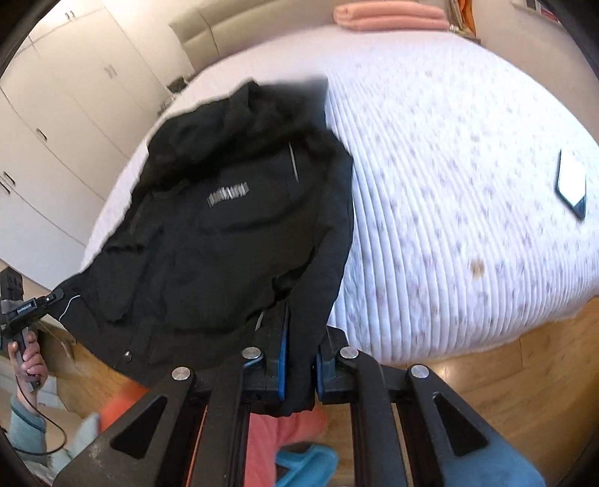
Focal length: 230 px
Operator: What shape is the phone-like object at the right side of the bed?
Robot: A flat rectangle
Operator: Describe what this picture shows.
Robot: A black garment is spread over a pale quilted bed in a bedroom, with gripper jaws in the foreground and a hand holding another device at the left.
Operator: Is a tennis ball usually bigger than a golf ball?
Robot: Yes, a tennis ball is bigger than a golf ball.
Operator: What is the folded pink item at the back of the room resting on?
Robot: The folded pink item is resting on the far end of the bed, near the headboard.
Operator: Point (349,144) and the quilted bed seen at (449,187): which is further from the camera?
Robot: Probably point (349,144).
